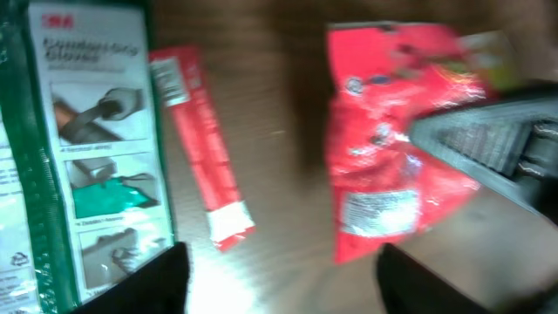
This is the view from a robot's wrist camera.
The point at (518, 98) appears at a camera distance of 147 mm.
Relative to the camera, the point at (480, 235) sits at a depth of 365 mm.
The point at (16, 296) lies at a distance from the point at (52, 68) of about 139 mm.
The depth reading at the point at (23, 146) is 165 mm.
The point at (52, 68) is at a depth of 167 mm.
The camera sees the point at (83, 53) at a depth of 174 mm.
